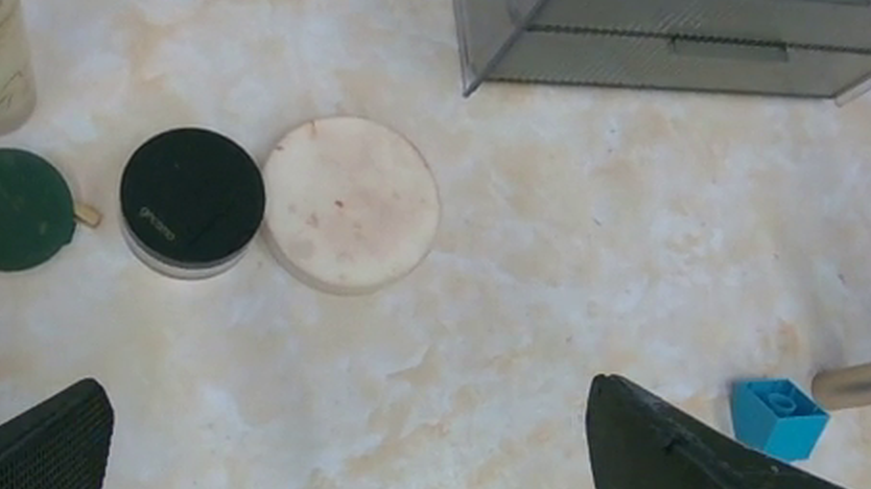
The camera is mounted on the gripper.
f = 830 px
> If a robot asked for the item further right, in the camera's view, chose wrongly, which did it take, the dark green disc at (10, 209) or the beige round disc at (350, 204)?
the dark green disc
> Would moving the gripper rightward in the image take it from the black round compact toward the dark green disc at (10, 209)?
no
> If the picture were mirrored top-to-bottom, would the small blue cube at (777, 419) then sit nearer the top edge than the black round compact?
yes
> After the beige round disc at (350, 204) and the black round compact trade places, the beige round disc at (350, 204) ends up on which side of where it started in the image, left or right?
left
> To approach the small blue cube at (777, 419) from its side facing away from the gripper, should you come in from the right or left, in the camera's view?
right
